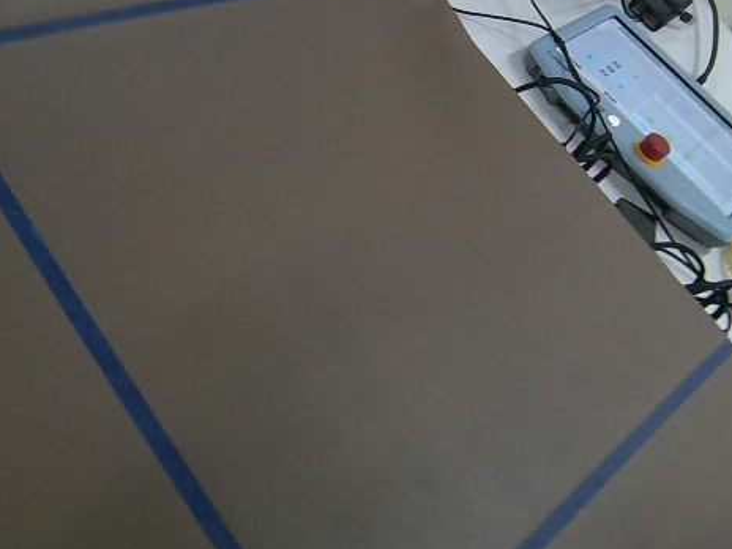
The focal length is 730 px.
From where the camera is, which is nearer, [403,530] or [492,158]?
[403,530]

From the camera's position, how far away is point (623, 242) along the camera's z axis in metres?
0.556

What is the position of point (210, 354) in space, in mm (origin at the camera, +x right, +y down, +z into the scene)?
(-79, 40, 368)

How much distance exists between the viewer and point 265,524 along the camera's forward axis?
1.102 feet

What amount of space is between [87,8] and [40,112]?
0.306ft

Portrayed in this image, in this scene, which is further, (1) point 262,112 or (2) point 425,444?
(1) point 262,112

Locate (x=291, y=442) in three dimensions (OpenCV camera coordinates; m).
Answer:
(-0.037, 0.083, 0.362)

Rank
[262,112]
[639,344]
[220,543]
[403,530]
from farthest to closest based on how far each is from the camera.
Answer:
[639,344], [262,112], [403,530], [220,543]

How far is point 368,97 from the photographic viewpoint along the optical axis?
1.704 feet

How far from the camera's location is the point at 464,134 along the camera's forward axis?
0.543 m

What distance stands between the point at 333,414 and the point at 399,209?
15.5cm

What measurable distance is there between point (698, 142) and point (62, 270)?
72.2 centimetres

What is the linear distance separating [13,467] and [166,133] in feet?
0.682

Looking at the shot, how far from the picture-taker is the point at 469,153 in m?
0.534

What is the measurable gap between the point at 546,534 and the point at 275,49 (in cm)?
35.3

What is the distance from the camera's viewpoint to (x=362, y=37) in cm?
55.1

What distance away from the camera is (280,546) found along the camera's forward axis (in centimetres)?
33.4

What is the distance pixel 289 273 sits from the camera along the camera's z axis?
0.413m

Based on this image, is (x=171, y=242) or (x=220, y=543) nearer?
(x=220, y=543)

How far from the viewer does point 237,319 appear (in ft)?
1.260

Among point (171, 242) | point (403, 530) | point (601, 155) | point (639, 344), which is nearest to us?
point (403, 530)

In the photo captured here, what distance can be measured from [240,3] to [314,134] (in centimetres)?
11.8

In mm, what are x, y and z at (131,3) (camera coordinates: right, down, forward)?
(-151, -175, 468)
